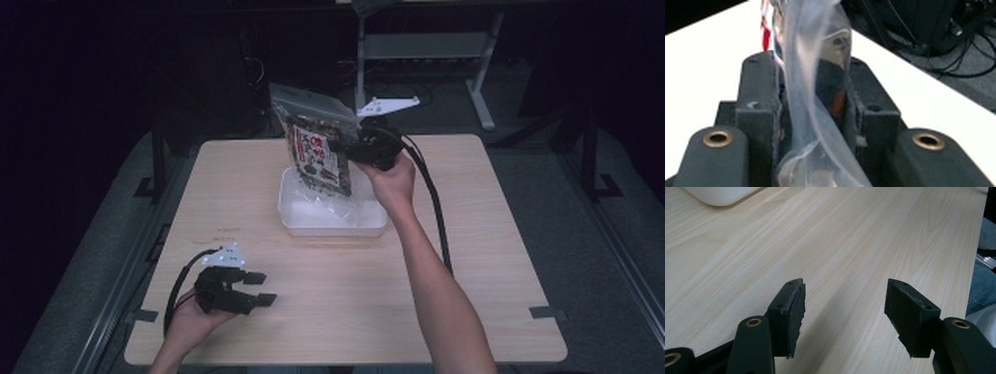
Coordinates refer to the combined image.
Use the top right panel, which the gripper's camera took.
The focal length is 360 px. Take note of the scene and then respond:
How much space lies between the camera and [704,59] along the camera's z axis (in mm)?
455

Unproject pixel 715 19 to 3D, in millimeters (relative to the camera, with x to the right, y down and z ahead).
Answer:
(-171, -111, 518)

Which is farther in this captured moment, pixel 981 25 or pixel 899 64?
pixel 981 25

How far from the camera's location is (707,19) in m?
0.517

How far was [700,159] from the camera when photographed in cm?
6.4

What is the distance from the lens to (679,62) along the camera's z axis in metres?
0.448

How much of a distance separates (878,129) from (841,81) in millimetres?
15

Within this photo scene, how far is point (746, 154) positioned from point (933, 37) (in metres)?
1.425

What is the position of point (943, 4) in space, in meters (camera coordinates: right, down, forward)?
(0.384, -0.313, 1.318)

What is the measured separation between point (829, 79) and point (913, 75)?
379 millimetres

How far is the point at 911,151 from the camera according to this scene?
73 mm

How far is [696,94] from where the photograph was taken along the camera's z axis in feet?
1.349

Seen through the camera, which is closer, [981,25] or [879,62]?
[879,62]

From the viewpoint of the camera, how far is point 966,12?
1.491 metres

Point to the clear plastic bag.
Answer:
(811, 22)

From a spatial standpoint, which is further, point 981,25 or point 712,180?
point 981,25

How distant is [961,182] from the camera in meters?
0.066
